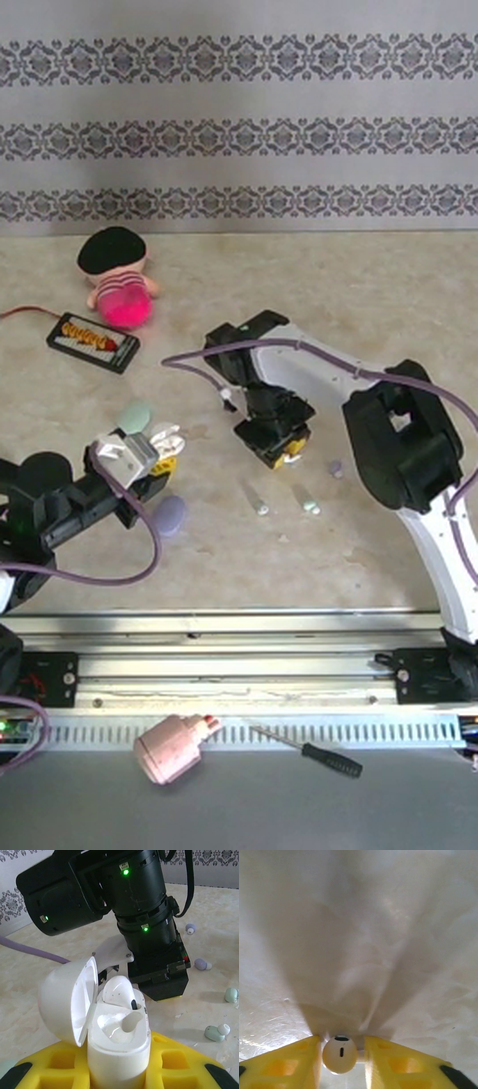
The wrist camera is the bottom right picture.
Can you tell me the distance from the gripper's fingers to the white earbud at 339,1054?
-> 0.010 m.
